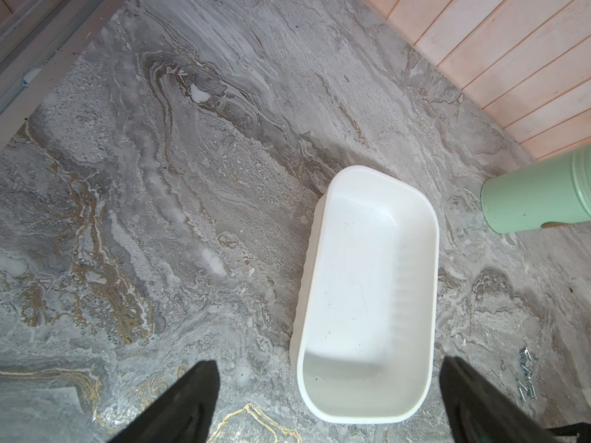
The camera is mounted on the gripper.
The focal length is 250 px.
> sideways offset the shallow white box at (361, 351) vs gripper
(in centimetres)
Right 4.0 centimeters
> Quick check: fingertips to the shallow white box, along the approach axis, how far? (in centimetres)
14.9 centimeters
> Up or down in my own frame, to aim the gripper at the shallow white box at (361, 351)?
Down
